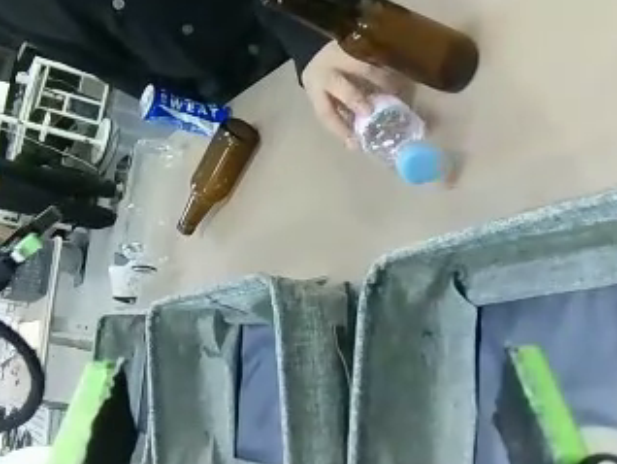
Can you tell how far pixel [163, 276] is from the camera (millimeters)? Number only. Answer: 1130
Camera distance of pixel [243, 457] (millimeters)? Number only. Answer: 769
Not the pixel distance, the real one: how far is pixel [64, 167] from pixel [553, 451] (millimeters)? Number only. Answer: 4847
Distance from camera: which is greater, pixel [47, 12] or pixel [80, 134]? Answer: pixel [80, 134]
